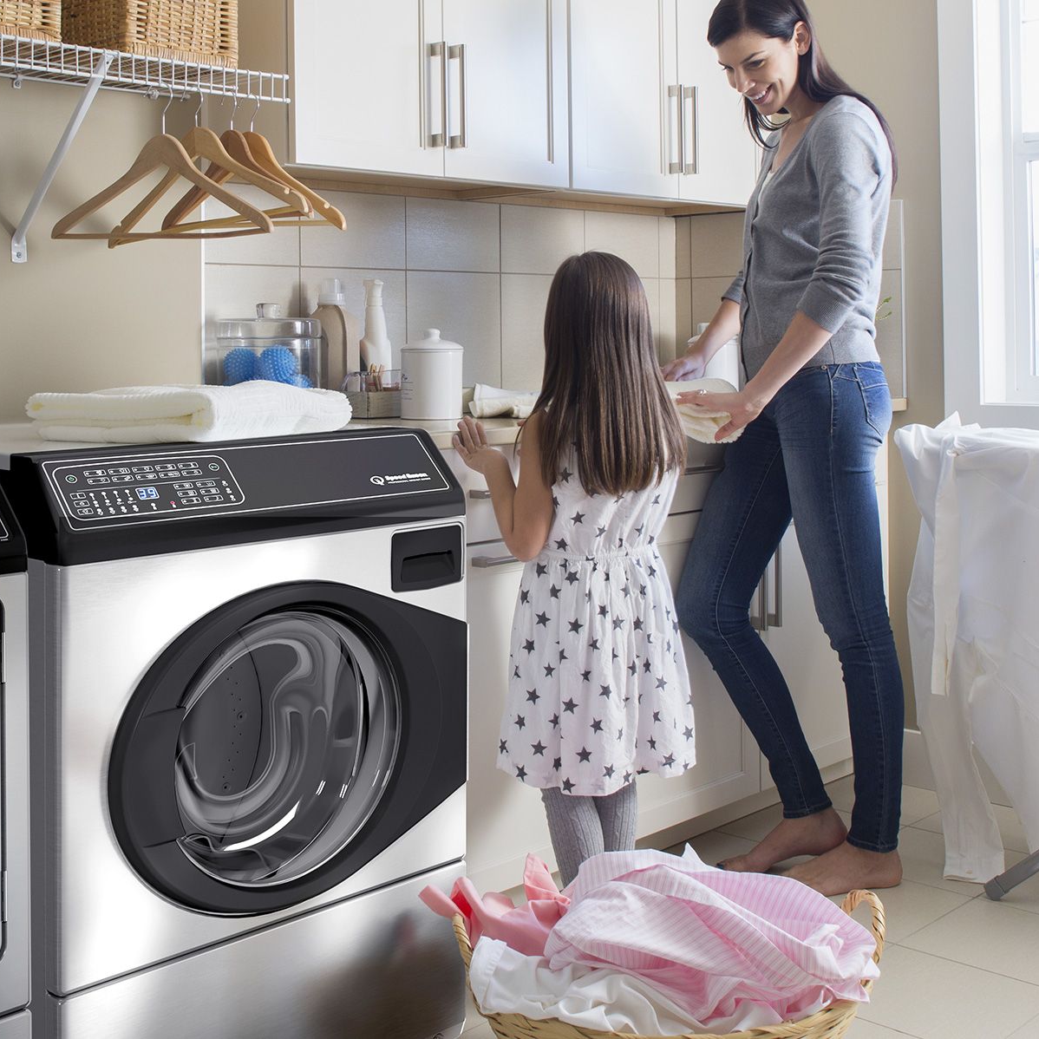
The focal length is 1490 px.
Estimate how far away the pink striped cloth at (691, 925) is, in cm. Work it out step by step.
Edge pixels: (571, 898), (878, 971)
Real size ≈ 36.1 cm
Size in pixels = √((878 - 571)² + (971 - 898)²) = 316 px
Depth = focal length × real size / size in pixels = 1490 × 36.1 / 316 = 170.2 cm
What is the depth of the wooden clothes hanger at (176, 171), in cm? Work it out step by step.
Edge pixels: (51, 236), (268, 218)
Real size ≈ 31.7 cm
Size in pixels = √((268 - 51)² + (236 - 218)²) = 218 px
Depth = focal length × real size / size in pixels = 1490 × 31.7 / 218 = 216.7 cm
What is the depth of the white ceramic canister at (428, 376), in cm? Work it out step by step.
Edge pixels: (432, 328), (431, 420)
Real size ≈ 15.3 cm
Size in pixels = √((432 - 431)² + (420 - 328)²) = 92 px
Depth = focal length × real size / size in pixels = 1490 × 15.3 / 92 = 247.8 cm
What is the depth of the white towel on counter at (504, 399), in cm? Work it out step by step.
Edge pixels: (471, 399), (534, 406)
Real size ≈ 10.7 cm
Size in pixels = √((534 - 471)² + (406 - 399)²) = 63 px
Depth = focal length × real size / size in pixels = 1490 × 10.7 / 63 = 253.1 cm
